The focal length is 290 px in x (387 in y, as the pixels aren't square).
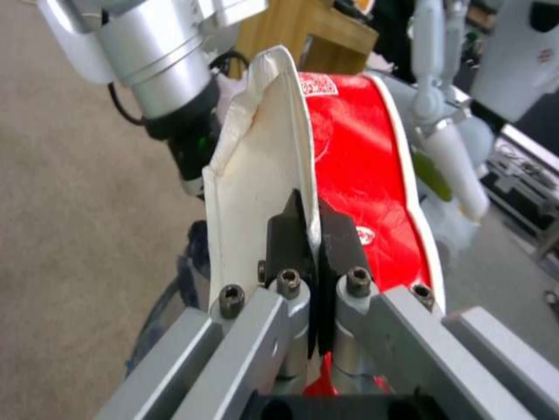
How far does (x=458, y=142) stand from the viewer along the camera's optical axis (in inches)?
33.23

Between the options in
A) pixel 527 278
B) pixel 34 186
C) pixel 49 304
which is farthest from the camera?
pixel 527 278

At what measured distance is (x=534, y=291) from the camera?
155.5 centimetres

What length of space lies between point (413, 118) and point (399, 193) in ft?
2.682

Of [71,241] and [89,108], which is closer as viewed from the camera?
[71,241]

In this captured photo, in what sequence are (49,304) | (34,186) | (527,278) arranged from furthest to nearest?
(527,278)
(34,186)
(49,304)

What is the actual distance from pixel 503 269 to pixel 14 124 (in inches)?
84.39

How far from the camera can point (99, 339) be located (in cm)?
52.1

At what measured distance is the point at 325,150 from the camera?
15.6 cm

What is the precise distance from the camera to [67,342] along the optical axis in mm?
497

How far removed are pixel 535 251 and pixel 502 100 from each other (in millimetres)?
1566

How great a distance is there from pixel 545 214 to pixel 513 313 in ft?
4.172

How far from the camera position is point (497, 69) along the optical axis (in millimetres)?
858

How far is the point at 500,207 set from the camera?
224.8 centimetres

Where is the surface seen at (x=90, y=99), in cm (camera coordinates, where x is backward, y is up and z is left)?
(-95.6, 28.2, 64.7)

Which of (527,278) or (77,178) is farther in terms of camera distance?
(527,278)

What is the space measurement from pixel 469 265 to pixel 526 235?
1150 mm

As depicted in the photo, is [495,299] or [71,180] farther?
[495,299]

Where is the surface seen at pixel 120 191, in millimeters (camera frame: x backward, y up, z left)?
(-761, 37, 432)

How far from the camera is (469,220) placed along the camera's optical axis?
92.1cm

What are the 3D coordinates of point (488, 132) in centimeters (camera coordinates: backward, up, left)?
(-90.4, 18.6, -66.8)

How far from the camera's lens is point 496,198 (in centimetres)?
225.1

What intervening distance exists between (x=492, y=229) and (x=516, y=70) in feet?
4.571
